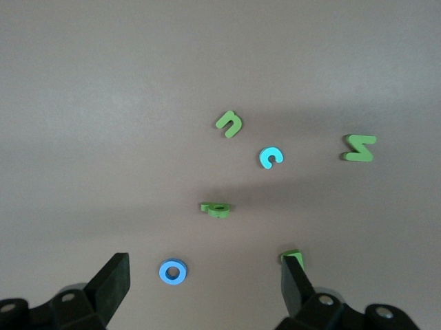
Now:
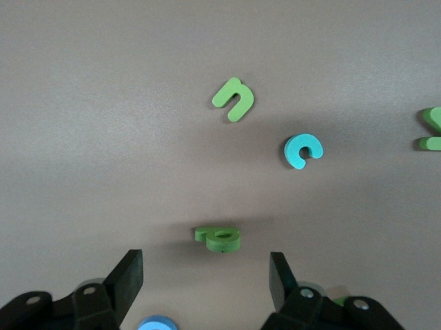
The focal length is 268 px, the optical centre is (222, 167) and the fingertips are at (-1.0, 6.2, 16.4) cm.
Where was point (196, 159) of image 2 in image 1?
[203, 159]
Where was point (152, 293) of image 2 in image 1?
[170, 244]
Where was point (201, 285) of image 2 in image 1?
[203, 239]
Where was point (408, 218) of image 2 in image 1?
[335, 201]
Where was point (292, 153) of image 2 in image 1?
[264, 158]
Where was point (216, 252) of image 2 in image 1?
[214, 217]
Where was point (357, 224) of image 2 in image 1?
[303, 204]
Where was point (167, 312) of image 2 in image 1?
[179, 256]
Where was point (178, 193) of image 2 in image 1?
[190, 180]
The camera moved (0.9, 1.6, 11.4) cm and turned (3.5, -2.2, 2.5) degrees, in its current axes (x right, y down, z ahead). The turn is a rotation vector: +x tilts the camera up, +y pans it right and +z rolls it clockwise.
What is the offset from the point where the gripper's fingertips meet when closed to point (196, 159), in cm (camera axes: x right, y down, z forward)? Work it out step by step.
In image 1: (203, 159)
Lens distortion: small
Corrected for the turn = (203, 159) rotated by (-3.5, 2.2, -2.5) degrees = (213, 176)
Disparity in x = 213 − 196 = 17 px
Pixels from centre = 213 − 222 = -9 px
Depth = (focal length × move right − pixels from centre × move ahead) ÷ disparity = (268 × 0.9 − (-9) × 11.4) ÷ 17 = (241.2 − (-102.6)) ÷ 17 = 343.8 ÷ 17 = 20.2 cm
Right of the camera = (x − centre x) × depth ÷ focal length = (196 − 222) × 20.2 ÷ 268 = -2.0 cm
Down from the camera = (y − centre y) × depth ÷ focal length = (159 − 167) × 20.2 ÷ 268 = -0.6 cm
Offset = (right, down, depth) − fingertips = (-2.0, -0.6, 20.2) − (-1.0, 6.2, 16.4) = (-1.0, -6.8, 3.8) cm
Between the fingers? no
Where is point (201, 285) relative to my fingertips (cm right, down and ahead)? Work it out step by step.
In image 1: (203, 239)
Lens distortion: small
Corrected for the turn = (203, 239) rotated by (-3.5, 2.2, -2.5) degrees = (217, 257)
Disparity in y = 257 − 285 = -28 px
Pixels from centre = 257 − 167 = 90 px
Depth = (focal length × move down − pixels from centre × move ahead) ÷ disparity = (268 × 1.6 − 90 × 11.4) ÷ (-28) = (428.8 − 1026) ÷ (-28) = -597.2 ÷ (-28) = 21.3 cm
Right of the camera = (x − centre x) × depth ÷ focal length = (201 − 222) × 21.3 ÷ 268 = -1.7 cm
Down from the camera = (y − centre y) × depth ÷ focal length = (285 − 167) × 21.3 ÷ 268 = 9.4 cm
Offset = (right, down, depth) − fingertips = (-1.7, 9.4, 21.3) − (-1.0, 6.2, 16.4) = (-0.7, 3.2, 4.9) cm
Between the fingers? no
